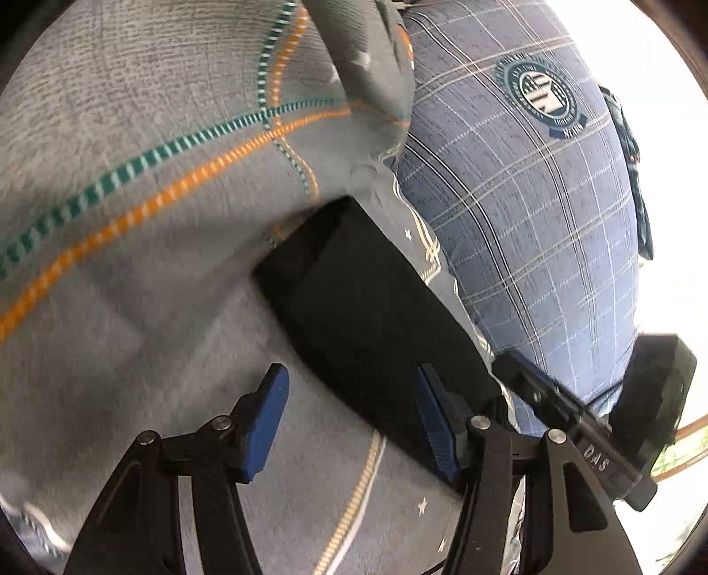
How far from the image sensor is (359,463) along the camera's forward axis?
0.431ft

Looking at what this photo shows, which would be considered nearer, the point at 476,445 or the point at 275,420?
the point at 476,445

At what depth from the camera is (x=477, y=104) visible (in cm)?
27.3

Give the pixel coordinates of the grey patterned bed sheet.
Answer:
(111, 274)

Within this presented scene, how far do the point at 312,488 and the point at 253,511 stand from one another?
0.032 m

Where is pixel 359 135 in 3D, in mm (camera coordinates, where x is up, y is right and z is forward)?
(115, 5, 170)

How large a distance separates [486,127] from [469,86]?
0.065 meters

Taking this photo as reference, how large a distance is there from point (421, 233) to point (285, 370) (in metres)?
0.253

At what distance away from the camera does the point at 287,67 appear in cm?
6.8

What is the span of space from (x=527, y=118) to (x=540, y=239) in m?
0.196

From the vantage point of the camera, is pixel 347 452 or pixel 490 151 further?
pixel 490 151

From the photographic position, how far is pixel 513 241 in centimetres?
37.0

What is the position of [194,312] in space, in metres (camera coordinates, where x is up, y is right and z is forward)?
(-0.006, -0.062, 0.095)

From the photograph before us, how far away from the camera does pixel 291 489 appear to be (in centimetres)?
9.7

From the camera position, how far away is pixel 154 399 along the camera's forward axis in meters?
0.072

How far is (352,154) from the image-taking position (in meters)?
0.170

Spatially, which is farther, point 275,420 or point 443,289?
point 443,289

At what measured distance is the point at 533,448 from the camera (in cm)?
6.2
